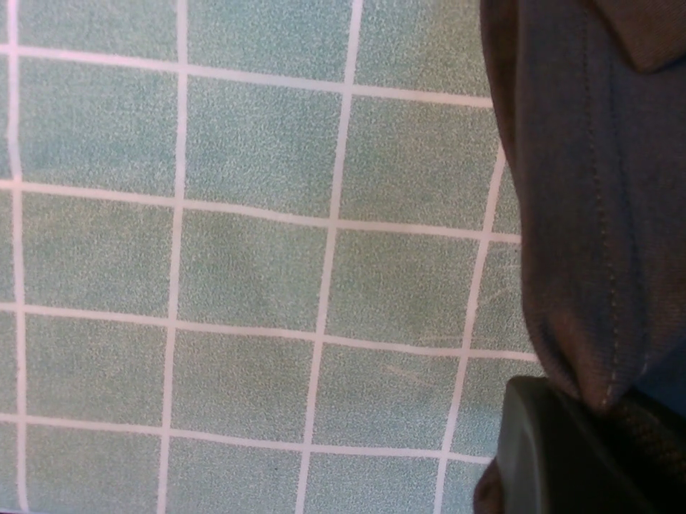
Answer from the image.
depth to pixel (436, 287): 207 millimeters
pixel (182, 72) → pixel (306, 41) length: 37 millimeters
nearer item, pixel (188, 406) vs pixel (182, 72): pixel (182, 72)
